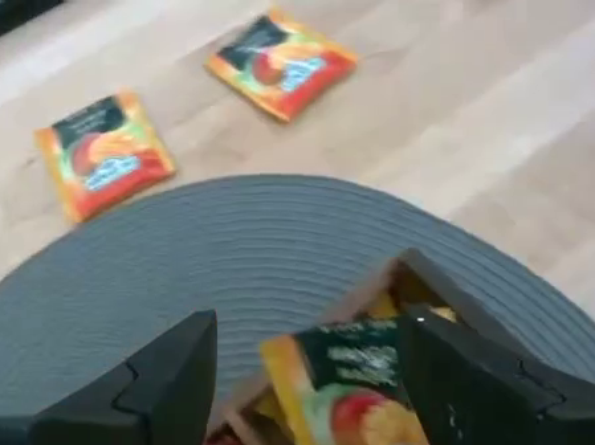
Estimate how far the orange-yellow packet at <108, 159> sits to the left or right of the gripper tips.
Left by 4.0 inches.
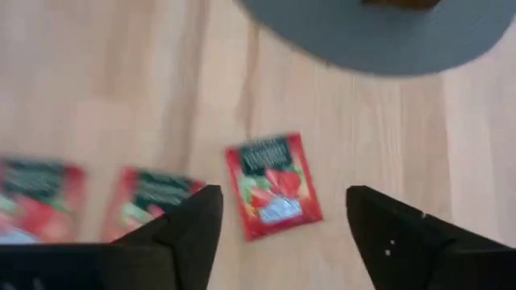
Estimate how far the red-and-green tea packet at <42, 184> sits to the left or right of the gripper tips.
Left by 6.7 inches.
